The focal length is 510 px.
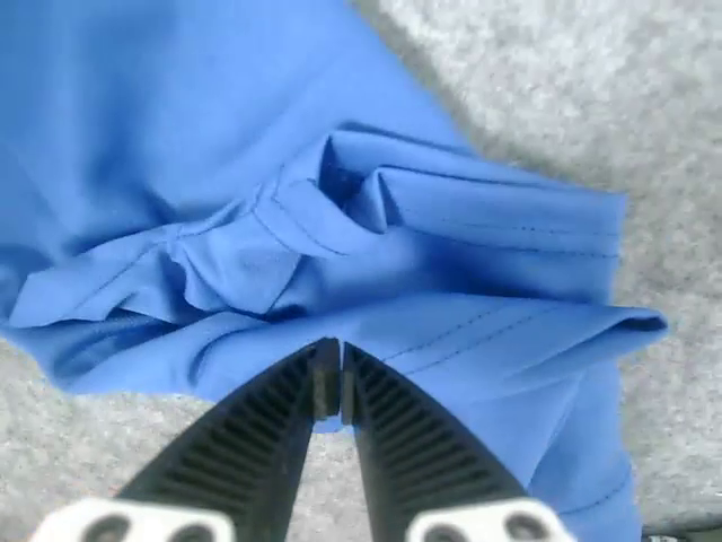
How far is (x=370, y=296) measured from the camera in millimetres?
145

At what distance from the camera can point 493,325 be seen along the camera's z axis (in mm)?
132

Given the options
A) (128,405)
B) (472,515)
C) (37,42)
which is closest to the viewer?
(472,515)

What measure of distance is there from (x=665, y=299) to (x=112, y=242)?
16.9 cm

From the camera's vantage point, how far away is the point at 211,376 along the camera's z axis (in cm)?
14.6

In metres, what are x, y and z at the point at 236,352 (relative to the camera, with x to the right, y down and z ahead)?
(-0.038, 0.023, 0.144)

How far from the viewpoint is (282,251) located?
0.141 metres

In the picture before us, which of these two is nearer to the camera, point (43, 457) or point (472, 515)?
point (472, 515)

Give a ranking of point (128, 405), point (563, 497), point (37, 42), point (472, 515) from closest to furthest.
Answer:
point (472, 515) → point (37, 42) → point (563, 497) → point (128, 405)

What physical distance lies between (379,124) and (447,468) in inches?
3.27

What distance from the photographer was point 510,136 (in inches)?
5.64

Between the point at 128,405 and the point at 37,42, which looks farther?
the point at 128,405

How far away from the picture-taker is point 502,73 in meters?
0.136

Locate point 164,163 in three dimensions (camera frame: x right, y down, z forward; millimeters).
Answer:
(-55, -29, 136)

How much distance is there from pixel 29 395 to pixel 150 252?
0.327 ft

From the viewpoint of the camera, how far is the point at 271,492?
0.085m

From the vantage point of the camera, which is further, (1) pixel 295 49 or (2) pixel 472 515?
(1) pixel 295 49

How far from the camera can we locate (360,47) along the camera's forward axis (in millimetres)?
128

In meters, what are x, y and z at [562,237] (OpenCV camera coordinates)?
(0.050, -0.009, 0.134)

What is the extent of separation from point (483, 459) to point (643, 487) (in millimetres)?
152

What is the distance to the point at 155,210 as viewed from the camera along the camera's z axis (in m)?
0.142

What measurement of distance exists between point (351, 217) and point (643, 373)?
119 mm

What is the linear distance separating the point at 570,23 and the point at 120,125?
120mm
